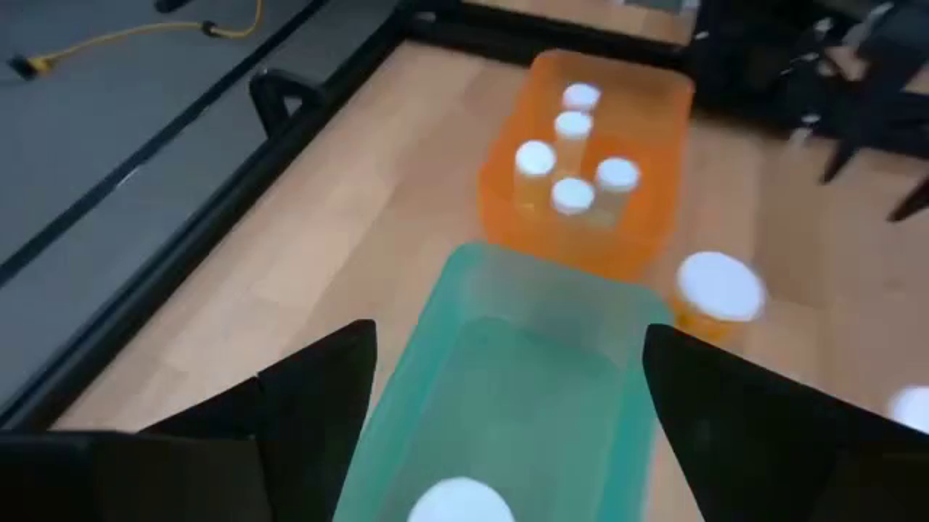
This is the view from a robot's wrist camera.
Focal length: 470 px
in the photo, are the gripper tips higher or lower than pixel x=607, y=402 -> Higher
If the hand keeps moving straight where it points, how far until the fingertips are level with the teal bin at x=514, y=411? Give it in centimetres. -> 14 cm
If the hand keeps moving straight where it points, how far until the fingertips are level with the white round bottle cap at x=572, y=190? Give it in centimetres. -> 21 cm
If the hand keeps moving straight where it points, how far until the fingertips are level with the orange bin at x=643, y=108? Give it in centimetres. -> 31 cm
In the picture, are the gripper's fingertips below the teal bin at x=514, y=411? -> No
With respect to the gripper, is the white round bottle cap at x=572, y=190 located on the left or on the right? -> Right
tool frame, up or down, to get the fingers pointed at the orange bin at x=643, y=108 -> Up
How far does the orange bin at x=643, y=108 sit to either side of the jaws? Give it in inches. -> Right 5 in
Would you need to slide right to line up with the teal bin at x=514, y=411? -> Yes
